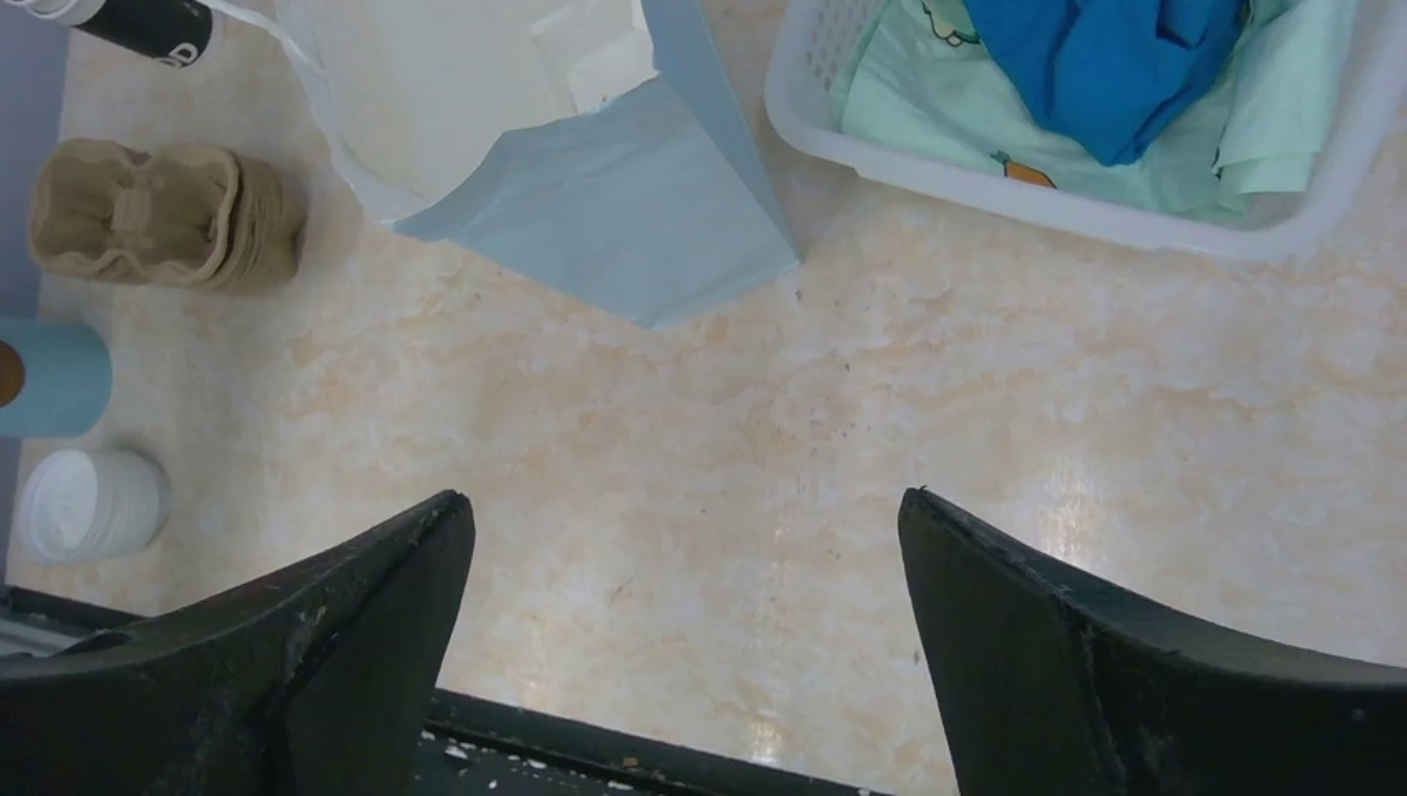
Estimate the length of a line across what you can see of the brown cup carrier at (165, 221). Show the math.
Physical size ≈ 10.5 cm
Endpoints: (160, 283), (172, 146)
Size in the image = √((172 − 160)² + (283 − 146)²) = 138 px
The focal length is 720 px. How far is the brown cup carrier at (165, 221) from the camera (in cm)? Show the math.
Depth = focal length × physical size ÷ size in the image = 720 × 10.5 ÷ 138 = 54.8 cm
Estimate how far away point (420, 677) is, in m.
0.120
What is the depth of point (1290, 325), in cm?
38.7
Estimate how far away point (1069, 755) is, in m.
0.082
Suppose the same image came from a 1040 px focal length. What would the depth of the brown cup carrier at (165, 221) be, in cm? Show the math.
Depth = focal length × physical size ÷ size in the image = 1040 × 10.5 ÷ 138 = 79.1 cm
